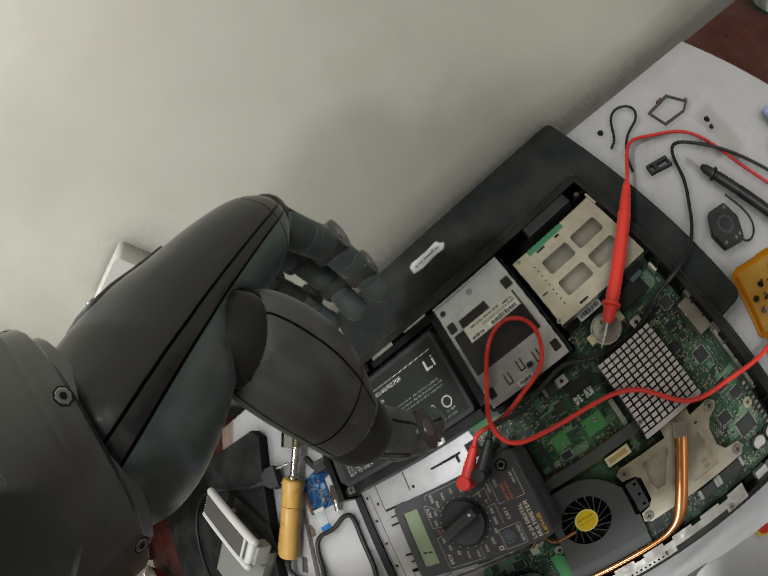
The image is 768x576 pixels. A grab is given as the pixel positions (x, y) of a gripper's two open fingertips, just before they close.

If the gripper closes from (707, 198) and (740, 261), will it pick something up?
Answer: Yes

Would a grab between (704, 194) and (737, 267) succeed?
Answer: Yes

